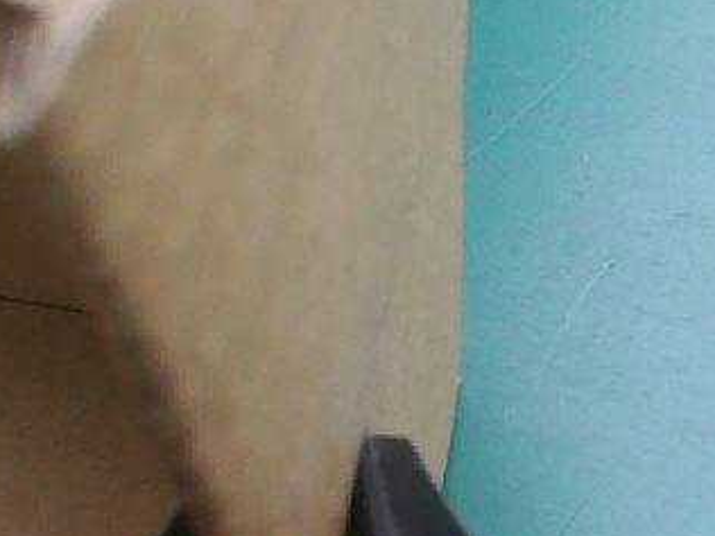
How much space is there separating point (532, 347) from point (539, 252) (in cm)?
2.2

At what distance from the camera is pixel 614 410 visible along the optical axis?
0.228 metres

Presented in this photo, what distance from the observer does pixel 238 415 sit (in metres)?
0.072

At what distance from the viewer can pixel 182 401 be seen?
0.209 feet

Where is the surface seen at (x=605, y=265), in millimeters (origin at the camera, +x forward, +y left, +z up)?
(242, -53, 1)

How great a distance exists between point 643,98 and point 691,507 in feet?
0.307

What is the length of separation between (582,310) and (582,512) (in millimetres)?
42

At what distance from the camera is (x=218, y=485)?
71mm

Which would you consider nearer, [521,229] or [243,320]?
[243,320]

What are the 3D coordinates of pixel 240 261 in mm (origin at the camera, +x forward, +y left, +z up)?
(69, 7, 0)

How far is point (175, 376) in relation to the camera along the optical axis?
2.44 inches

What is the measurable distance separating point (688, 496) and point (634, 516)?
11 mm

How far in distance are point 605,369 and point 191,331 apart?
180 mm

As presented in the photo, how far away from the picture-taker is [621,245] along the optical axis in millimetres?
244

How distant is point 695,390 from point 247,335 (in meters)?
0.173

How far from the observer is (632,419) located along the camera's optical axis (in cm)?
22.7

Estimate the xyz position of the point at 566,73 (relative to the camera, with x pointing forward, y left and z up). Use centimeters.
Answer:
(26.5, -4.9, 4.6)

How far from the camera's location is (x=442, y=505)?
10.3cm

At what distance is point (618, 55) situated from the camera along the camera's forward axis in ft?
0.869
